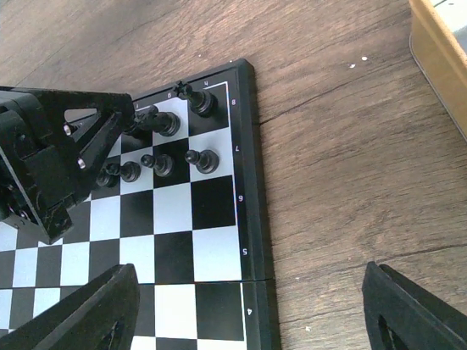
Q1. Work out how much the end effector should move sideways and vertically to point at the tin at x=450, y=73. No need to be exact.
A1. 0.09 metres right / 0.05 metres up.

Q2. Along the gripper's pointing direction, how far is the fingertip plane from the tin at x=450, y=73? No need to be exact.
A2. 0.08 metres.

